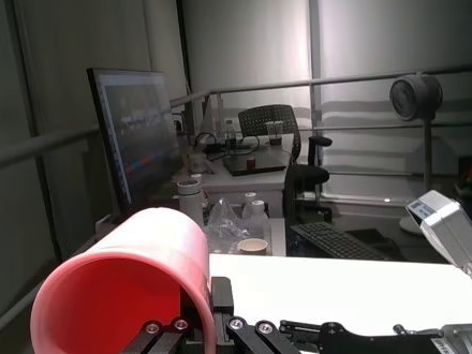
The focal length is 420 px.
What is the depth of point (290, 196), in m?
1.853
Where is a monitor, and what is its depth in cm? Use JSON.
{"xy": [130, 99], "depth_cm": 120.0}
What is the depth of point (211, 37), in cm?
329.1
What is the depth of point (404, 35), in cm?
282.6
